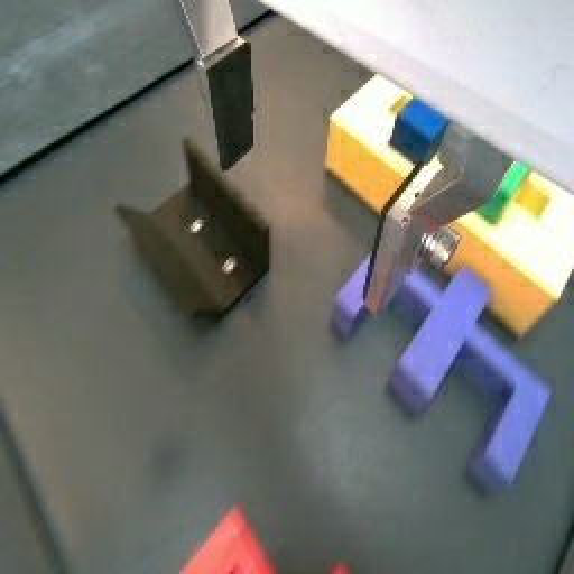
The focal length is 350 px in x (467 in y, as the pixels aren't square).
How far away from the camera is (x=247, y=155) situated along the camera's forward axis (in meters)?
0.40

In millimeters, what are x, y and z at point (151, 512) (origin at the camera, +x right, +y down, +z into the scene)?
(-93, 122, 249)

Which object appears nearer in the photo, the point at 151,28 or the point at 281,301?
the point at 281,301

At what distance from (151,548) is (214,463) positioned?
58 millimetres

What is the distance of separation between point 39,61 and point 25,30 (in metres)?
0.03

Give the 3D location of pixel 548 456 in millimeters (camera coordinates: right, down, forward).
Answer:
(208, 99, 269)

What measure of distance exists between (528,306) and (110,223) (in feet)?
1.29

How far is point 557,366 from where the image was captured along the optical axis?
301 millimetres

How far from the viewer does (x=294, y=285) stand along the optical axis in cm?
33.1

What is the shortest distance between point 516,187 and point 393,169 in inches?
3.90

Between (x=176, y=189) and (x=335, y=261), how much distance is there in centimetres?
18.2

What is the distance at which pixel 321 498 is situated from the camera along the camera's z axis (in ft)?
0.83

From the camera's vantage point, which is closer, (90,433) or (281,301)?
(90,433)

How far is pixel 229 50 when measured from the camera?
0.450ft

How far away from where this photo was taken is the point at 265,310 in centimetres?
31.9

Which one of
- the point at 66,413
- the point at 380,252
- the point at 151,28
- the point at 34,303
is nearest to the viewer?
the point at 380,252

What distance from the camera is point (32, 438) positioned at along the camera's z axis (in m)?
0.27

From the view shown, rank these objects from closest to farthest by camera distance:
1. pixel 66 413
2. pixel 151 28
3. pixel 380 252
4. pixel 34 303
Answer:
pixel 380 252, pixel 66 413, pixel 34 303, pixel 151 28

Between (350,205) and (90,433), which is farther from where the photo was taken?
(350,205)

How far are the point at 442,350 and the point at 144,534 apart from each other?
0.24m

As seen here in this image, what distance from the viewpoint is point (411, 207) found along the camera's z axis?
9.9 centimetres

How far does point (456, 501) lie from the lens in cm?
25.5

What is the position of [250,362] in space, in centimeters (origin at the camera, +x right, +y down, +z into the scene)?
(-2.6, 4.8, 29.9)
